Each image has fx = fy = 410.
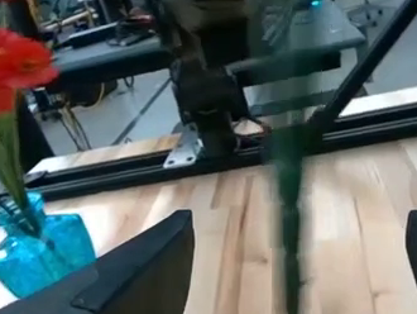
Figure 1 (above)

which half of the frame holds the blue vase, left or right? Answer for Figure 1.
left
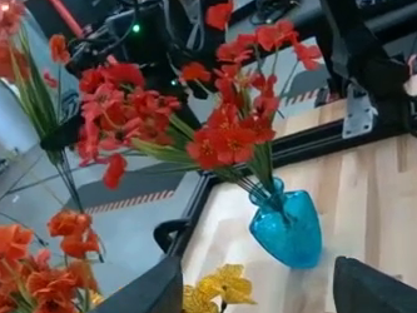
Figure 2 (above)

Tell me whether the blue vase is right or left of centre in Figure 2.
right
